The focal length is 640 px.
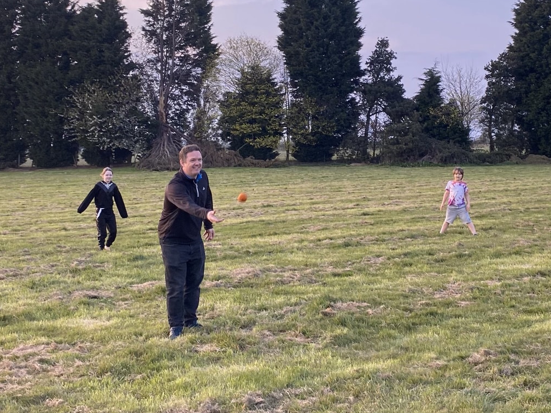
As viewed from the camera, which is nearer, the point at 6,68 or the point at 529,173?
the point at 529,173

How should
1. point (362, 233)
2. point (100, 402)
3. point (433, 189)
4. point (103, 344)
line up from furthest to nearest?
point (433, 189)
point (362, 233)
point (103, 344)
point (100, 402)

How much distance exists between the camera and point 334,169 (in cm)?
3732

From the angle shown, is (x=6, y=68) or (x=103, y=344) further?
(x=6, y=68)

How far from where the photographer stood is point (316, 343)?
626 cm

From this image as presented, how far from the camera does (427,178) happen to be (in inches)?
1118

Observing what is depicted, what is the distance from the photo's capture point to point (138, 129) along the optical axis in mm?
42089

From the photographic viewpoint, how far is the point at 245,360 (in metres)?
5.81

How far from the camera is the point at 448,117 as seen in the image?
132ft

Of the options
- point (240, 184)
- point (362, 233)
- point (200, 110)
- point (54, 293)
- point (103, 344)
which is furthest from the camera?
point (200, 110)

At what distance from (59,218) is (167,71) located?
28376 millimetres

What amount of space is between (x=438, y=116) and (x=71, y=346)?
36.5 meters

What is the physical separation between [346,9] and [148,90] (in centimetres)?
1500

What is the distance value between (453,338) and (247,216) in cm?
1024

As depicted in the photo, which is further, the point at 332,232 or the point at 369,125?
the point at 369,125

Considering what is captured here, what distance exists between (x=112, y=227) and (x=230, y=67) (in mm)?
36153

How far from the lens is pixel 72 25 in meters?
43.9

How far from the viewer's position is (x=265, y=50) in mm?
47267

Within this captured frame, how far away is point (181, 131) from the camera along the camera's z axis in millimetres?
43443

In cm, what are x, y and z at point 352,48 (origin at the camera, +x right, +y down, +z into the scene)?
(549, -1121, 4481)

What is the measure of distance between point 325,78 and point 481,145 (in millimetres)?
11690

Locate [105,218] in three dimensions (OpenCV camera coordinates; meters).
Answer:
(-3.05, 0.20, 12.06)

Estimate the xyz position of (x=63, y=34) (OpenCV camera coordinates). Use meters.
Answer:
(-14.36, -11.81, 45.09)
